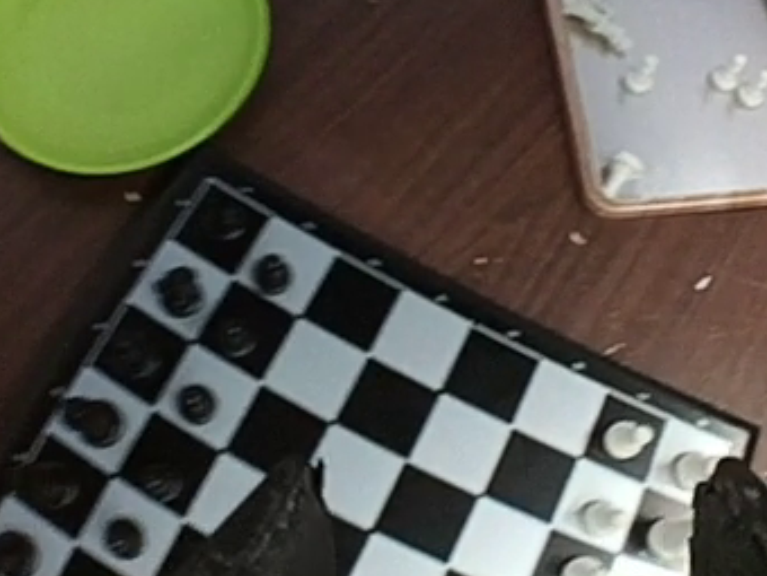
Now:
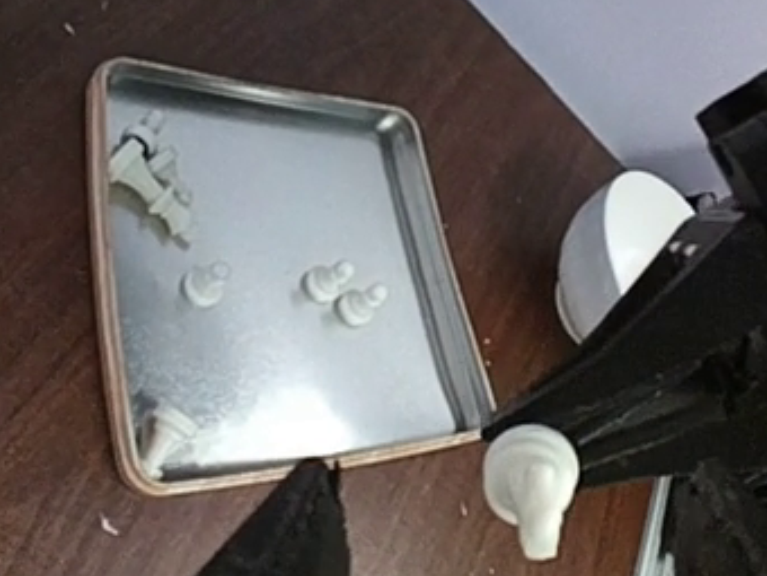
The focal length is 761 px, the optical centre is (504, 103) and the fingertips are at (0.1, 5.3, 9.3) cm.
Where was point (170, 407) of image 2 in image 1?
[623, 153]
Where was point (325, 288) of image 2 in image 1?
[726, 78]
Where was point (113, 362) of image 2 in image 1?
[579, 128]
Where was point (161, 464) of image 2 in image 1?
[618, 192]
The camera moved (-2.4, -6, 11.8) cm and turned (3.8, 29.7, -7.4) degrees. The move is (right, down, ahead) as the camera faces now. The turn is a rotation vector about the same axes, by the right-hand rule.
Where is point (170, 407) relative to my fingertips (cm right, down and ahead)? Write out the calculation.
Match in image 1: (623, 153)
Lens distortion: too large to triangulate
Estimated depth: about 22.7 cm
Right of the camera: about -11.3 cm
Down from the camera: about 10.3 cm
From the fingertips = (right, down, depth) - fingertips = (-11.3, 10.3, 22.7) - (0.1, 5.3, 9.3) = (-11.4, 5.0, 13.4) cm
Between the fingers? no
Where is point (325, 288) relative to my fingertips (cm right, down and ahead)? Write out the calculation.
Match in image 1: (726, 78)
Lens distortion: small
Corrected for the turn = (726, 78) rotated by (-3.8, -29.7, 7.4) degrees = (321, 132)
Disparity in y = 132 - 288 = -156 px
Pixels from centre = 132 - 103 = 29 px
Depth = (focal length * move down - pixels from centre * move ahead) / disparity = (761 * (-6) - 29 * 11.8) / (-156) = (-4566 - 342.2) / (-156) = -4908.2 / (-156) = 31.5 cm
Right of the camera: about -7.7 cm
Down from the camera: about 7.9 cm
From the fingertips = (right, down, depth) - fingertips = (-7.7, 7.9, 31.5) - (0.1, 5.3, 9.3) = (-7.8, 2.6, 22.2) cm
Between the fingers? no
